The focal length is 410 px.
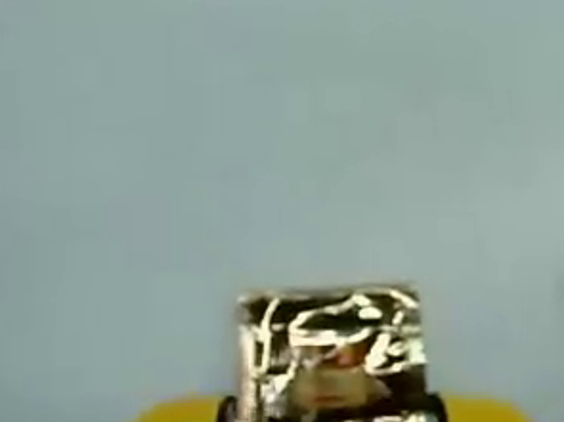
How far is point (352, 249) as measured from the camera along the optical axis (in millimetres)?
152

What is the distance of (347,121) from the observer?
0.189m

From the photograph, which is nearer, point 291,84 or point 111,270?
point 111,270

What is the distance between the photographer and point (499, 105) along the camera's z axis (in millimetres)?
189

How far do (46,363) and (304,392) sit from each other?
103 mm

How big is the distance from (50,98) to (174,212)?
0.143m

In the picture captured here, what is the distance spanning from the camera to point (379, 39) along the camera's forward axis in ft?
0.741

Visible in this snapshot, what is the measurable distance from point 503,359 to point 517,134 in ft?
0.378

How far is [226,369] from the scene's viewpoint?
5.14 inches

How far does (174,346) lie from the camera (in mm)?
136

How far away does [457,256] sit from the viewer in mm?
145

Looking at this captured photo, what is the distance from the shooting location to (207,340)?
0.137 meters

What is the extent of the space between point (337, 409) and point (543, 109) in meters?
0.188

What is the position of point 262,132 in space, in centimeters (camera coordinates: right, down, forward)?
(-0.9, -3.7, 18.9)

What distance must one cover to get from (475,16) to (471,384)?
0.803 feet

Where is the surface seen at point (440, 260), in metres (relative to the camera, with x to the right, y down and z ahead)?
(0.060, 0.019, 0.145)

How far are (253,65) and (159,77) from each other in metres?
0.056

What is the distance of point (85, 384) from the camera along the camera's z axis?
0.130 metres

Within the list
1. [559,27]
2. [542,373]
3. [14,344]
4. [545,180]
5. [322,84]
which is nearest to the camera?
[542,373]

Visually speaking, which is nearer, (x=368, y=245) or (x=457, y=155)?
(x=368, y=245)

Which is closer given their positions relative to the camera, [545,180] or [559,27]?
[545,180]

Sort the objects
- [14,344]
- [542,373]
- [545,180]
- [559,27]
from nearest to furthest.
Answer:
[542,373], [14,344], [545,180], [559,27]

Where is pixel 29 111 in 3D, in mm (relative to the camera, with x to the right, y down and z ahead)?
(-167, -66, 224)
